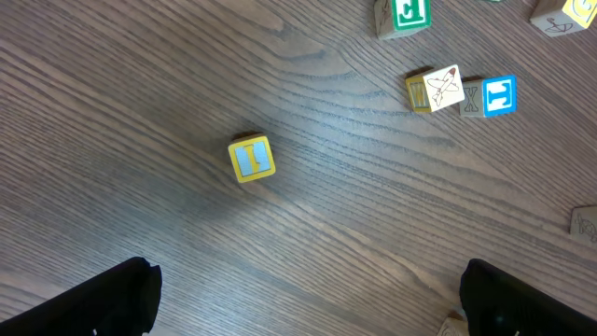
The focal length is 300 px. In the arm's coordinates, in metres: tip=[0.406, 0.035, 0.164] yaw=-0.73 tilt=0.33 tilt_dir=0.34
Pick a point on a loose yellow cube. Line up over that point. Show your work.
Loose yellow cube: pixel (253, 158)
Where the gripper would land: (266, 175)
Offset right in the picture ≈ -0.011 m
Offset up in the picture ≈ 0.020 m
Picture right, in the arm's axes = (cos(yaw), sin(yaw)) = (cos(-0.73), sin(-0.73)) = (0.745, -0.667)
Picture up, in the arm's axes = (-sin(yaw), cos(yaw)) = (0.667, 0.745)
Move = offset right * picture right + offset up * picture up = -0.011 * (0.745, -0.667) + 0.020 * (0.667, 0.745) = (0.005, 0.022) m
Target = tip + move = (0.406, 0.035) + (0.005, 0.022) = (0.411, 0.057) m
Distance to move = sqrt(0.005^2 + 0.022^2) = 0.023 m
Lined up to begin with (within 0.02 m)? 0.023 >= 0.02, so no
